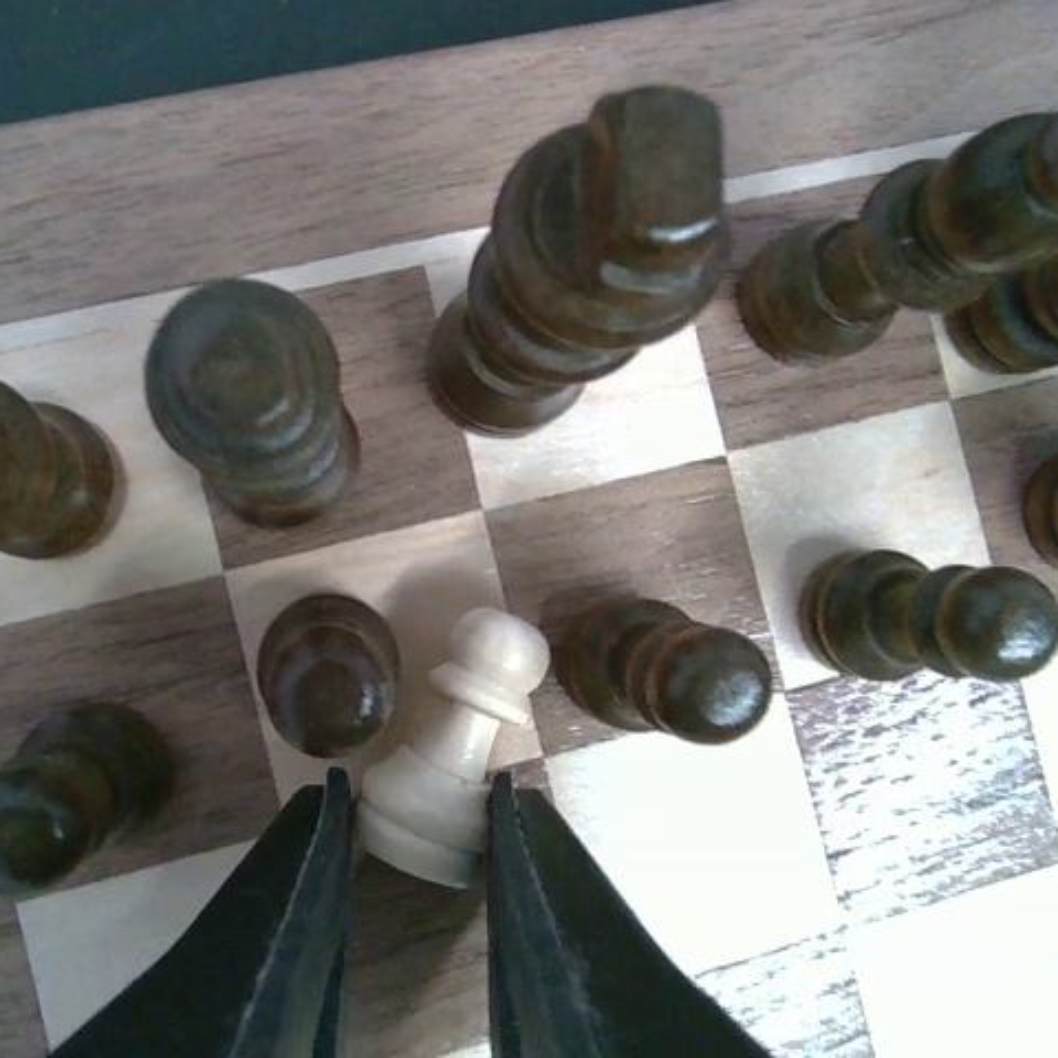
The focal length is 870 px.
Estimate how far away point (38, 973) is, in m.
0.094
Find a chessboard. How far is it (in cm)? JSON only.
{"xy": [882, 871], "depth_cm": 10.4}
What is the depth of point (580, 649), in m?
0.094
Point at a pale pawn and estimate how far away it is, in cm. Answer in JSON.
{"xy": [422, 816], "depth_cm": 8.6}
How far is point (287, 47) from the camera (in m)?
0.124
